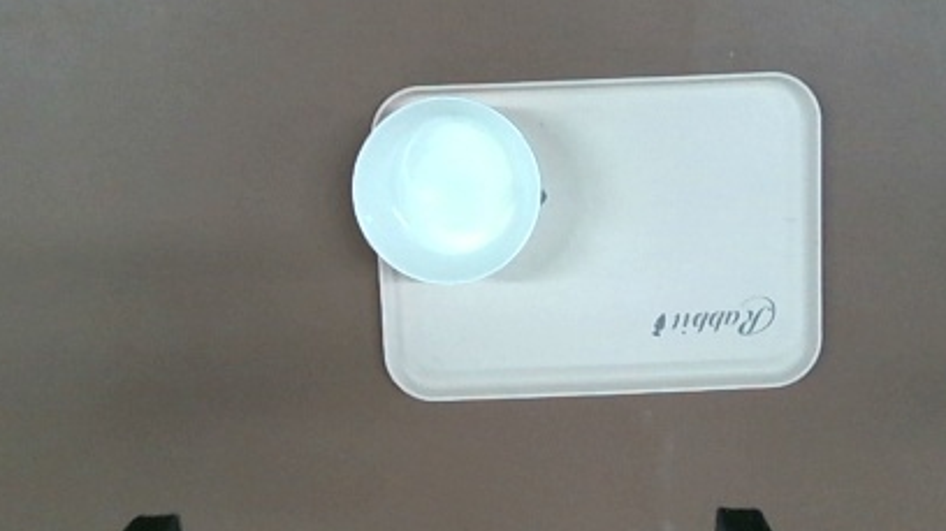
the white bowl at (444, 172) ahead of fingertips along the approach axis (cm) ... 44.4
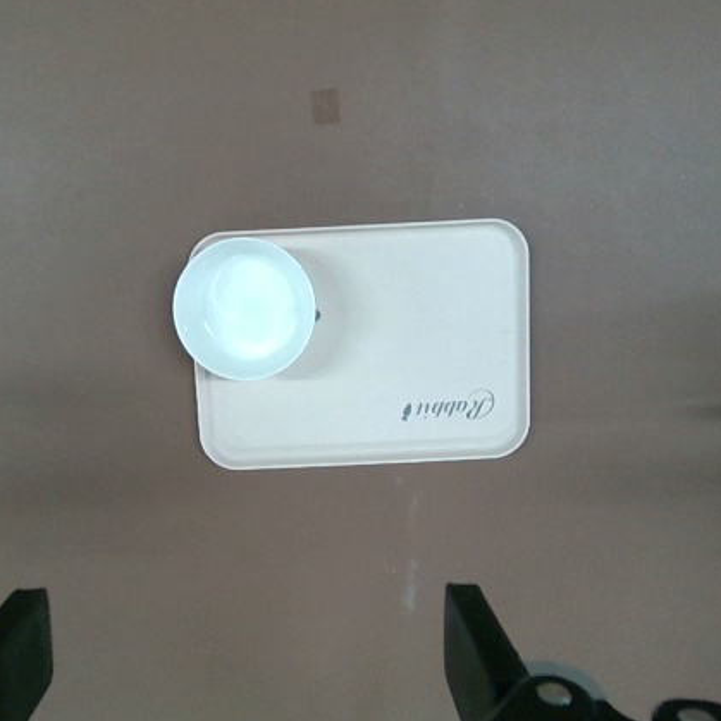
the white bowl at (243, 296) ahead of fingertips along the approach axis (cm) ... 43.5
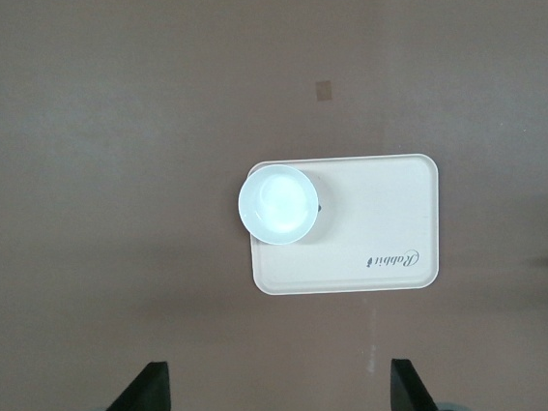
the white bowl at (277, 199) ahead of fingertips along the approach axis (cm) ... 43.5
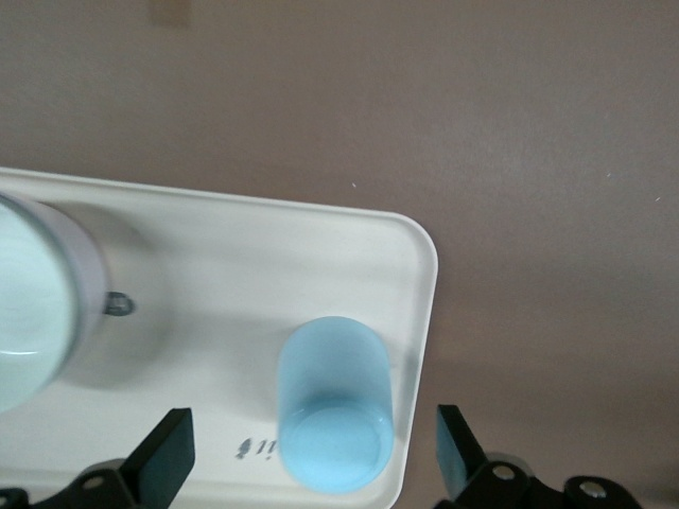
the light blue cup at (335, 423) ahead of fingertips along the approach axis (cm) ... 1.0
